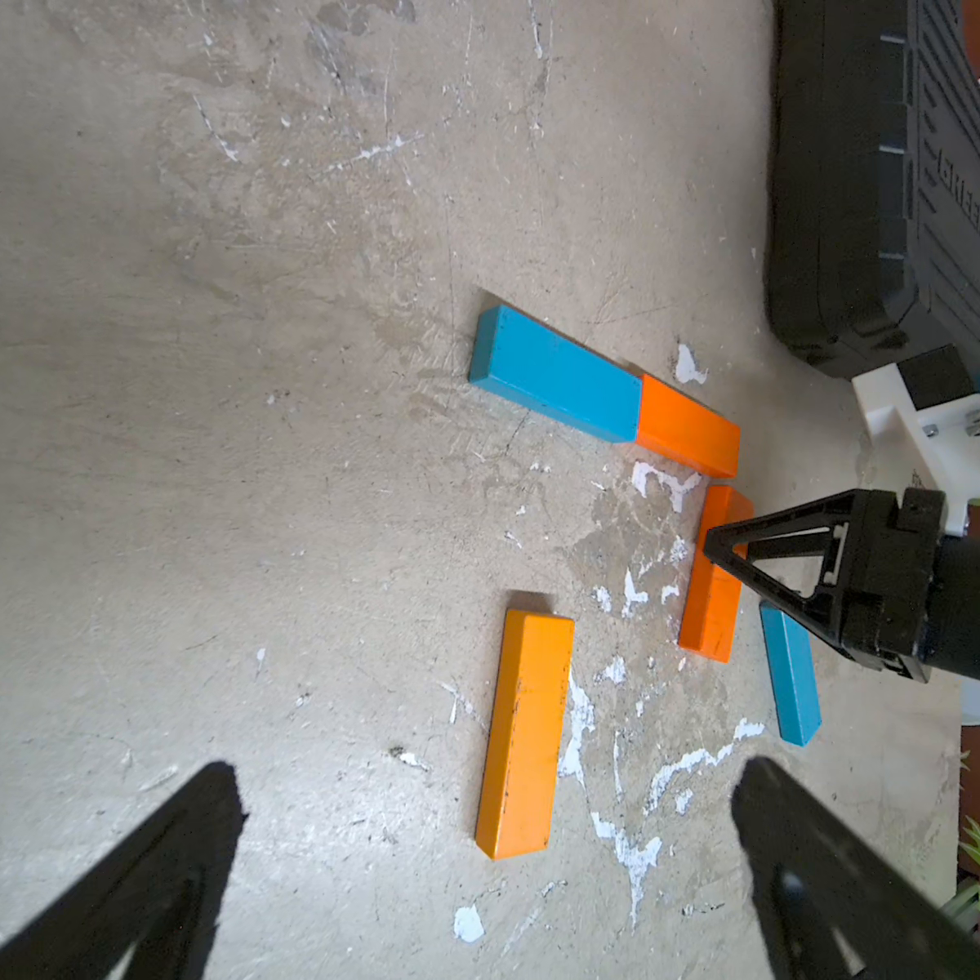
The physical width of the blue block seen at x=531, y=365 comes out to 3.3 cm.
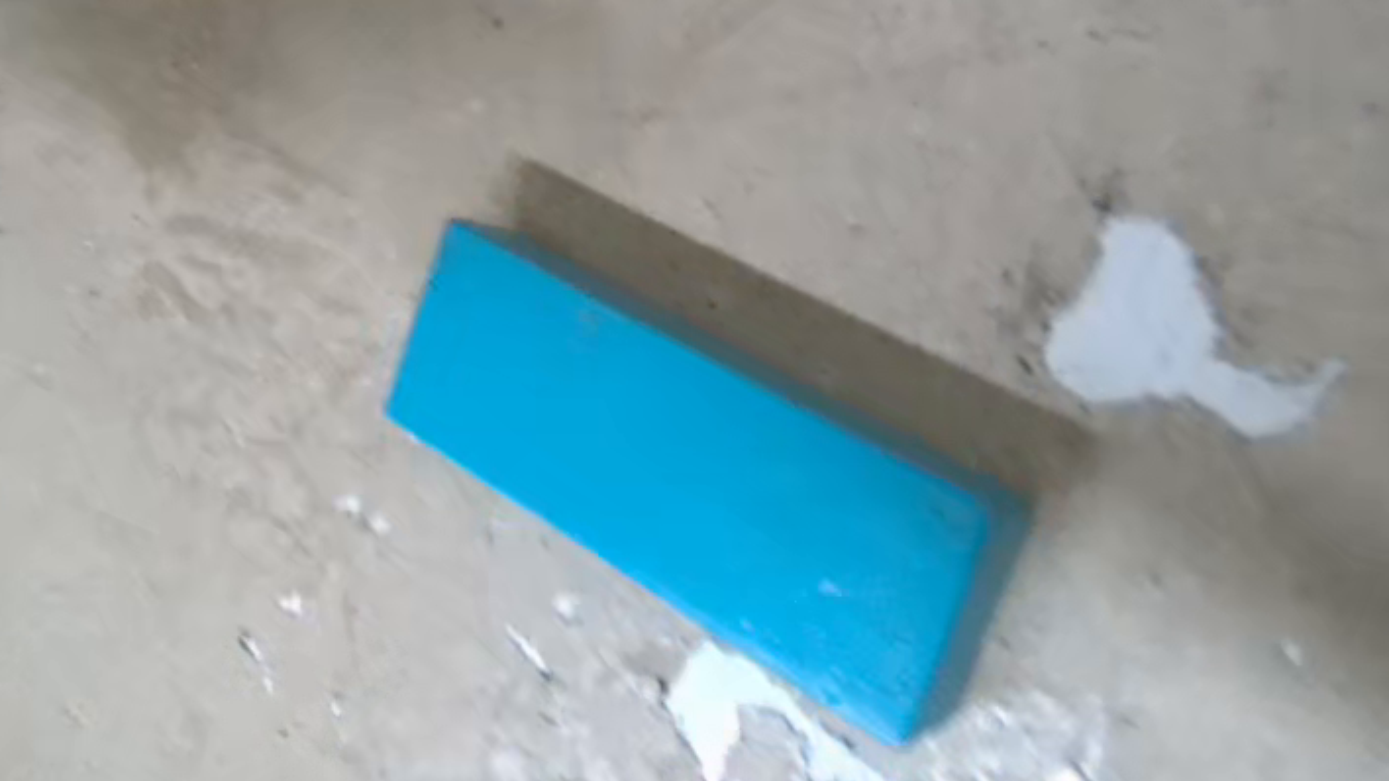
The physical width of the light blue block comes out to 3.0 cm.
